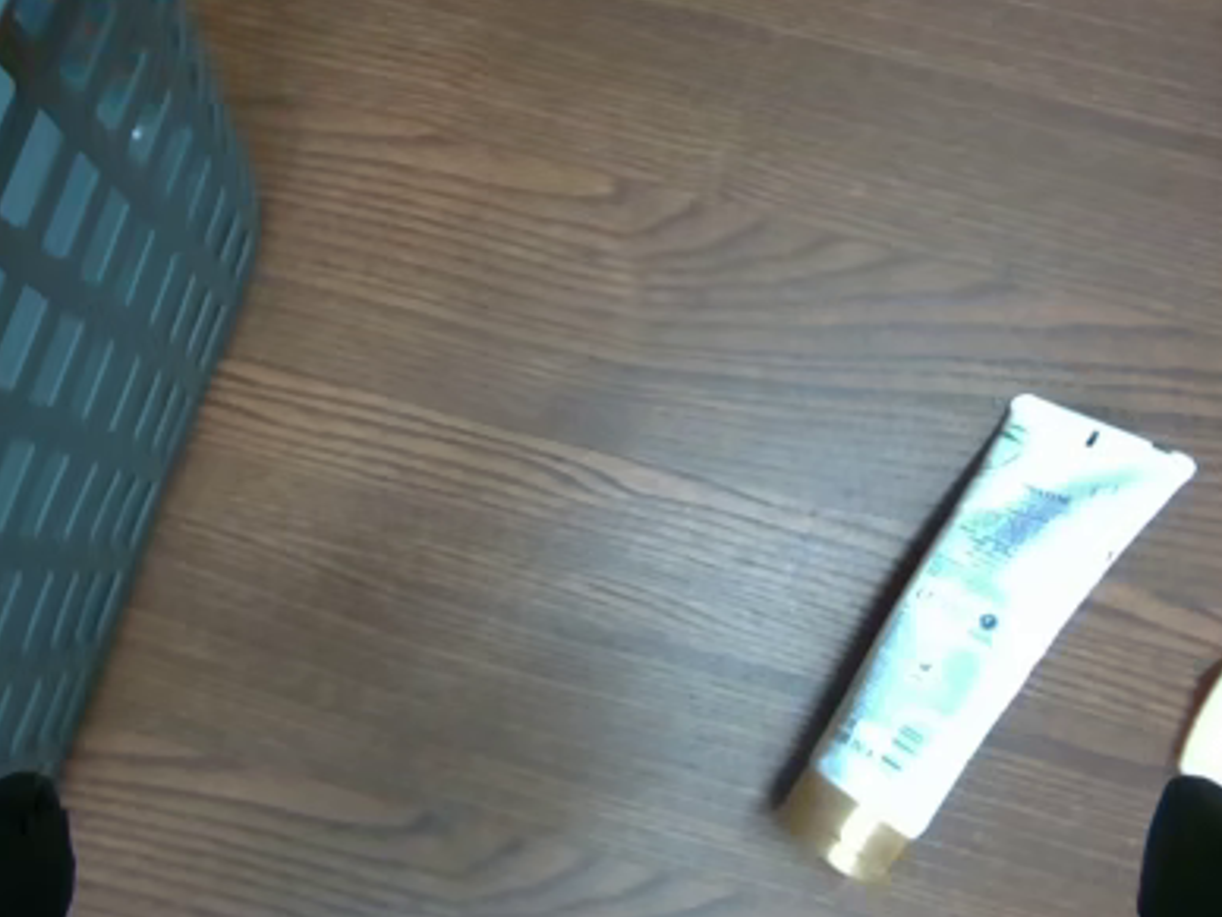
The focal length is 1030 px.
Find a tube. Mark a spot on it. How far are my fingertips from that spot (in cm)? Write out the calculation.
Where the fingertips would meet: at (583, 835), depth ≈ 9.5 cm
Tube: at (1075, 483), depth ≈ 41.0 cm
Forward = object depth − fingertip depth = 41.0 − 9.5 = 31.5 cm
Right of the fingertips ≈ 19.5 cm
Down from the fingertips ≈ -2.9 cm
Straight-line distance = √(forward² + right² + down²) = √(31.5² + 19.5² + (-2.9)²) = 37.2 cm
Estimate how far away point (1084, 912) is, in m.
0.420
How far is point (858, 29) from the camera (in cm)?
47.5
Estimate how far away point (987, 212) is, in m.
0.464
